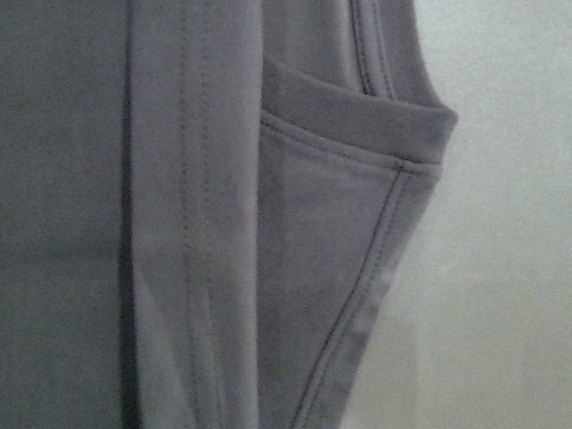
* **depth reading for the point at (390, 407):** 16.6 centimeters
* **depth reading for the point at (424, 362):** 17.0 centimeters
* **depth reading for the point at (185, 173):** 14.4 centimeters
* **depth reading for the point at (76, 412):** 13.9 centimeters
